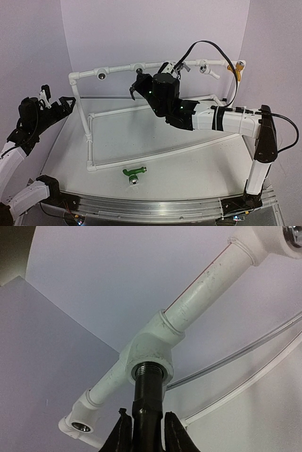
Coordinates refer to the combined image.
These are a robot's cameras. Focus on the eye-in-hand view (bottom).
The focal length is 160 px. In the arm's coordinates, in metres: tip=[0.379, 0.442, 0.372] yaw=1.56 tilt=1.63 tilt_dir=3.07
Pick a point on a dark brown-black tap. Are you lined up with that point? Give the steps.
Dark brown-black tap: pixel (148, 390)
Spot straight below the gripper: (151, 420)
Gap right in the picture ≈ 0.010 m
Gap up in the picture ≈ 0.014 m
Picture right, in the arm's axes = (cos(yaw), sin(yaw)) = (cos(1.56), sin(1.56)) = (0.011, 1.000)
Picture up, in the arm's axes = (-sin(yaw), cos(yaw)) = (-1.000, 0.011)
Move = gap right × picture right + gap up × picture up = 0.010 × (0.011, 1.000) + 0.014 × (-1.000, 0.011) = (-0.014, 0.010) m
Target = tip + move = (0.379, 0.442) + (-0.014, 0.010) = (0.365, 0.452) m
Length of the move = √((-0.014)² + 0.010²) = 0.017 m
Lined up (within 0.02 m)? 0.017 < 0.02, so yes
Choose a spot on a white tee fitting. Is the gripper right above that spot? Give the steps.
White tee fitting: pixel (148, 348)
Spot straight below the gripper: (151, 420)
Gap right in the picture ≈ 0.024 m
Gap up in the picture ≈ 0.043 m
Picture right, in the arm's axes = (cos(yaw), sin(yaw)) = (cos(1.56), sin(1.56)) = (0.011, 1.000)
Picture up, in the arm's axes = (-sin(yaw), cos(yaw)) = (-1.000, 0.011)
Move = gap right × picture right + gap up × picture up = 0.024 × (0.011, 1.000) + 0.043 × (-1.000, 0.011) = (-0.043, 0.024) m
Target = tip + move = (0.379, 0.442) + (-0.043, 0.024) = (0.336, 0.466) m
Length of the move = √((-0.043)² + 0.024²) = 0.049 m
Lined up (within 0.02 m)? 0.049 ≥ 0.02, so no
